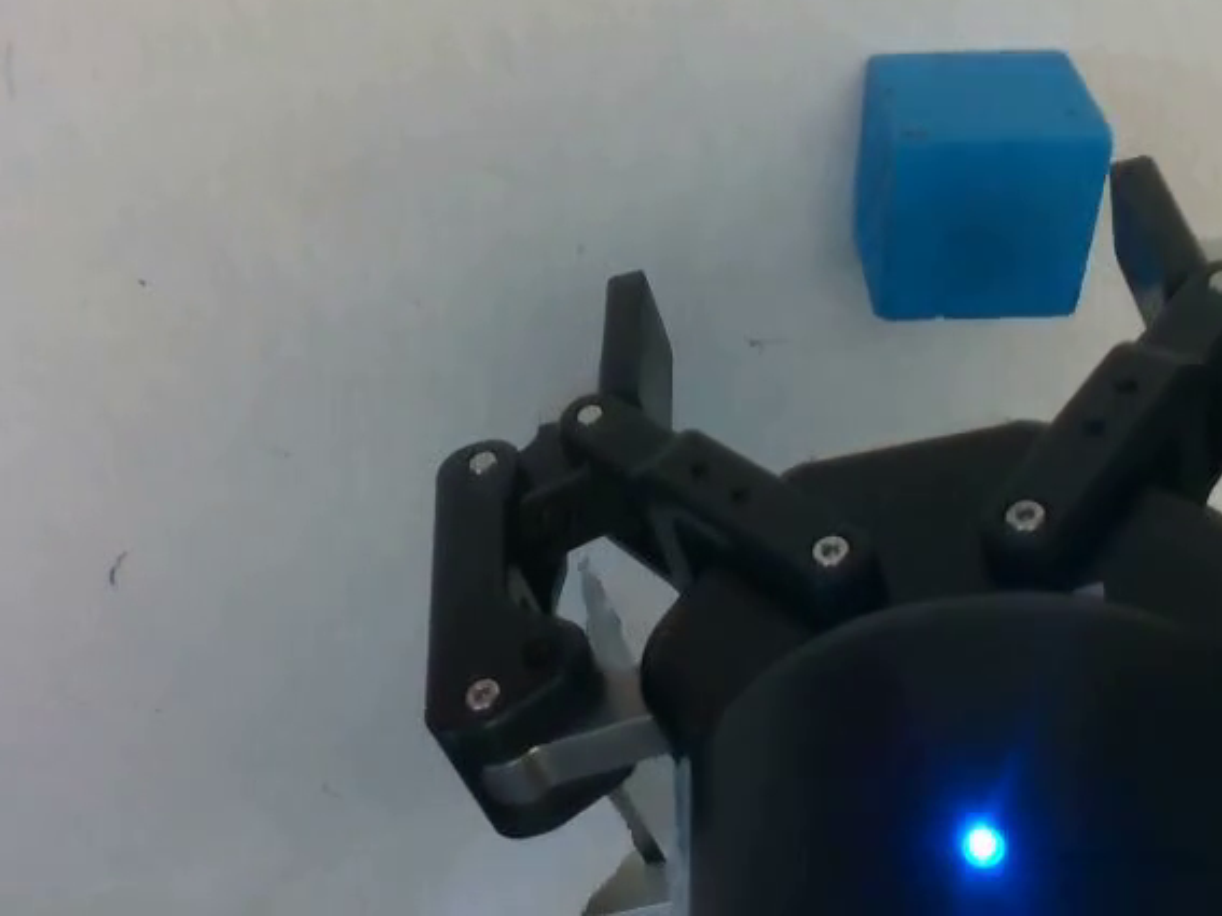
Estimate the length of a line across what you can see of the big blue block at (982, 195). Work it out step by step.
Real size ~ 6.3 cm
Edges: (982, 52), (982, 317)
Size in pixels = 317 - 52 = 265 px
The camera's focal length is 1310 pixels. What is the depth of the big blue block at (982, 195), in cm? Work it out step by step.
Distance = focal length * real size / size in pixels = 1310 * 6.3 / 265 = 31.1 cm
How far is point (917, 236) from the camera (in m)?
0.295
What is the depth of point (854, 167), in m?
0.342
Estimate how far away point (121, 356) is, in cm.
37.6
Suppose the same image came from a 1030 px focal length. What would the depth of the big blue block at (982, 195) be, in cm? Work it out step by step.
Distance = focal length * real size / size in pixels = 1030 * 6.3 / 265 = 24.5 cm
